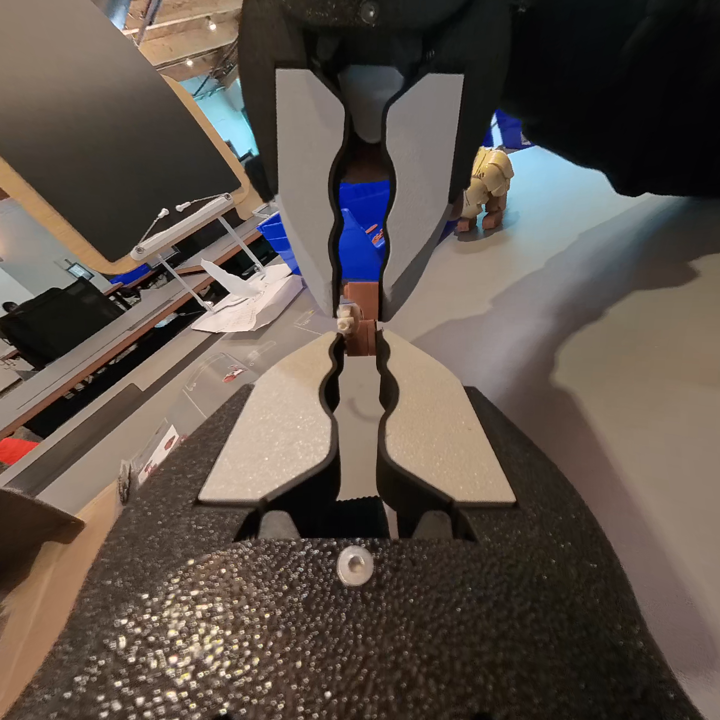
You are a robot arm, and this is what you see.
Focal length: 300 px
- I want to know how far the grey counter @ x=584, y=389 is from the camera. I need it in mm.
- The grey counter @ x=584, y=389 sits about 178 mm away.
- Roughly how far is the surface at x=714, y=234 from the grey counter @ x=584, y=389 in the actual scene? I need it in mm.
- Roughly 173 mm in a straight line.
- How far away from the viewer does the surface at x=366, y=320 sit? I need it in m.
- Somewhere near 0.132 m.
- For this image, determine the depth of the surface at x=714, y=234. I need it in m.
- Roughly 0.221 m.
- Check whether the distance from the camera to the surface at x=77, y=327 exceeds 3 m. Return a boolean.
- false
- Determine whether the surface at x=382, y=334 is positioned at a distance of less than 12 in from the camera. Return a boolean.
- true
